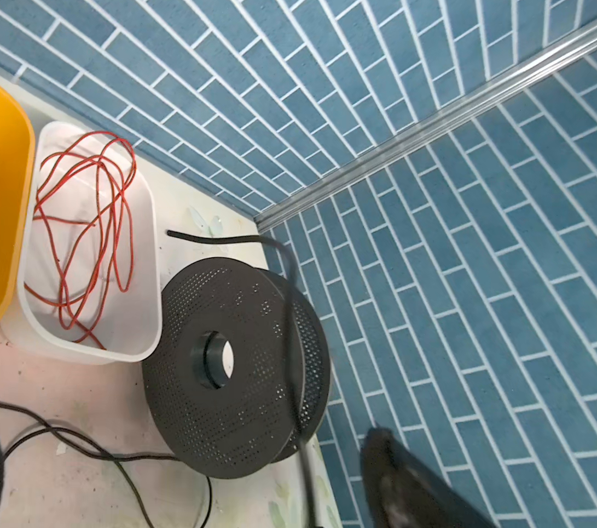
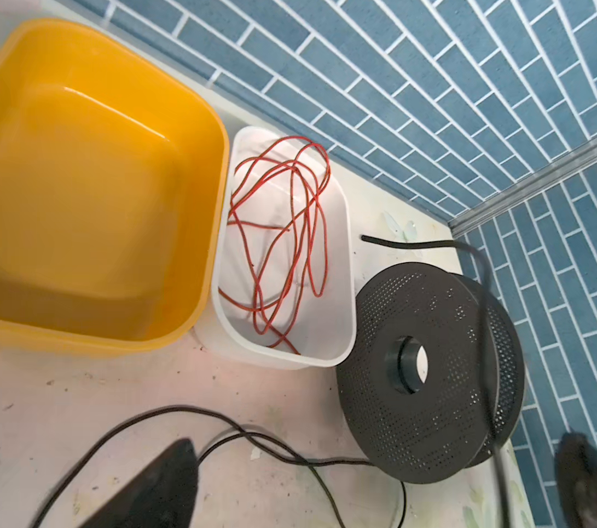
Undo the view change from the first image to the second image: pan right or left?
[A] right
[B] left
[A]
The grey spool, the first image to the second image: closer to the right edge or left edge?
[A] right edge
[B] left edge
[A]
